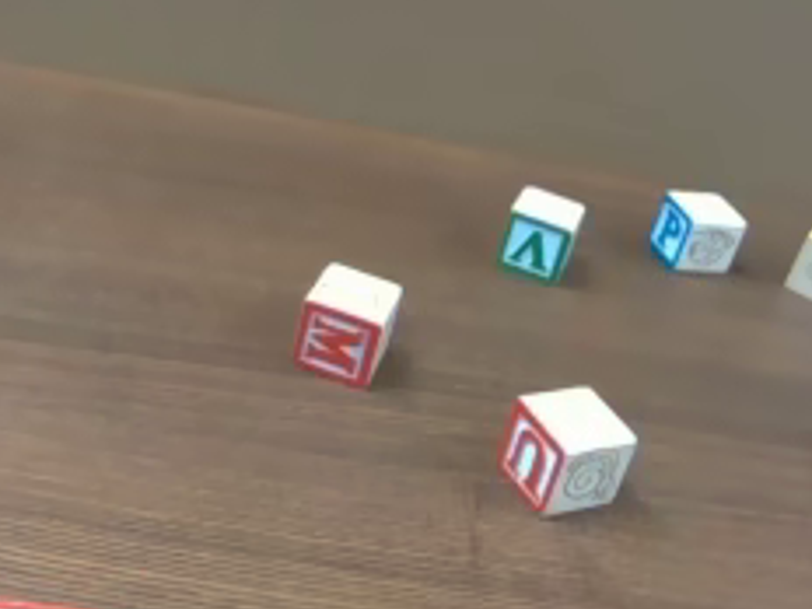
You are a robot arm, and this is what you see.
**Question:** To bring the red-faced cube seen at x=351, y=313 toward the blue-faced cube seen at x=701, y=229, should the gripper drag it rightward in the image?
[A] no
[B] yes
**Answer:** B

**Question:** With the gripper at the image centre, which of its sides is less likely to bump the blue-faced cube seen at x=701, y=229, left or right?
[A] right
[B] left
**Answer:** B

